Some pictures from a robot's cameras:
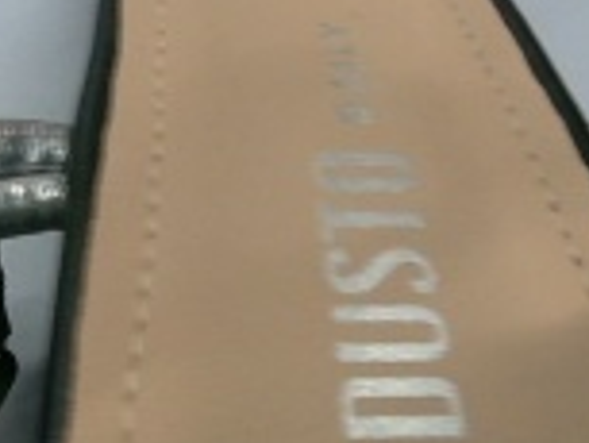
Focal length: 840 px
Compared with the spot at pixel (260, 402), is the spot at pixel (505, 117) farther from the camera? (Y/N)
Y

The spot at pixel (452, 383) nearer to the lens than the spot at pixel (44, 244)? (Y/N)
Y

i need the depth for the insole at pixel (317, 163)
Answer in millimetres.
I'd say 81 millimetres.

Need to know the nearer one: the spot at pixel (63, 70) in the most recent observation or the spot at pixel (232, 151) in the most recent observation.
The spot at pixel (232, 151) in the most recent observation is the nearer one.

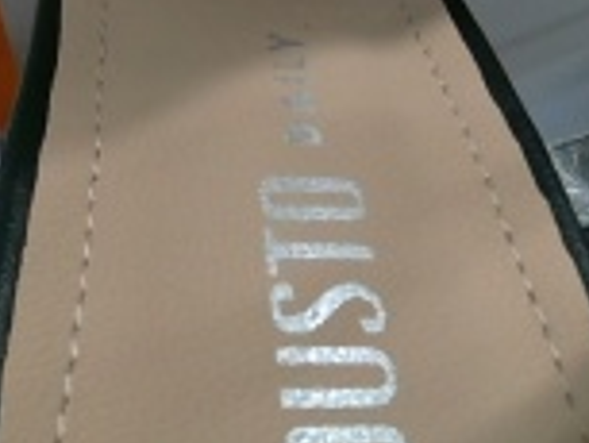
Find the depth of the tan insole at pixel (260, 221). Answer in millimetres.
Looks like 77 millimetres.

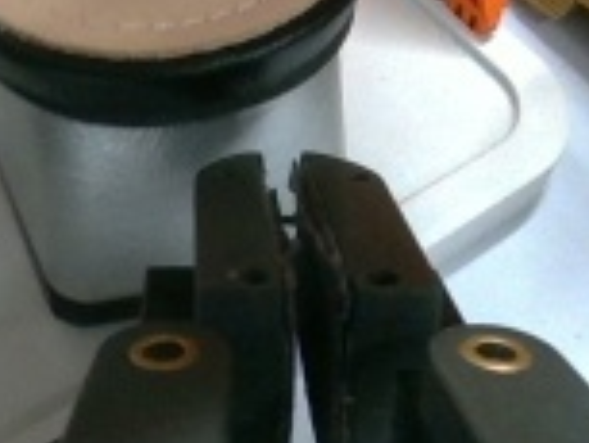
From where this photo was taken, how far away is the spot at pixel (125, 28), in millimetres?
About 88 millimetres from the camera.

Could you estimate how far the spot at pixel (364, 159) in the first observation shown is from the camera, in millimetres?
I'd estimate 82 millimetres.

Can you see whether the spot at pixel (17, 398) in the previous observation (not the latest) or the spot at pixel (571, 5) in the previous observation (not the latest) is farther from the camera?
The spot at pixel (571, 5) in the previous observation (not the latest), by depth.

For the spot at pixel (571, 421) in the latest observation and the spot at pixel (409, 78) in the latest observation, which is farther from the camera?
The spot at pixel (409, 78) in the latest observation lies farther out.

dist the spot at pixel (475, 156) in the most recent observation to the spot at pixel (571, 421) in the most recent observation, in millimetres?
Straight line: 91 millimetres.

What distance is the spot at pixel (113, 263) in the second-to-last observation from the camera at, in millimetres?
About 72 millimetres.

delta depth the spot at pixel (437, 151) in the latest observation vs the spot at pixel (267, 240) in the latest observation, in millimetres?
About 67 millimetres.

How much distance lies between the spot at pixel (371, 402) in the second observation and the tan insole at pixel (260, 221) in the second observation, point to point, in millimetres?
Straight line: 20 millimetres.

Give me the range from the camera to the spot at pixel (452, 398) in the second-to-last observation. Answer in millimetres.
67 millimetres, roughly.

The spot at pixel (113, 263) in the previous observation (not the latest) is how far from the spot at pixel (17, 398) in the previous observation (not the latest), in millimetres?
I get 15 millimetres.

